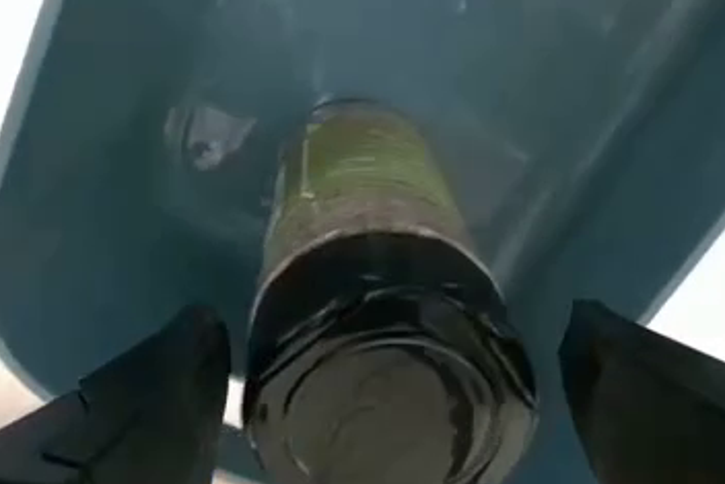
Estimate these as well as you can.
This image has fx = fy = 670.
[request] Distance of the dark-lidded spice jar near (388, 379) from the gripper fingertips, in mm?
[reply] 22 mm.
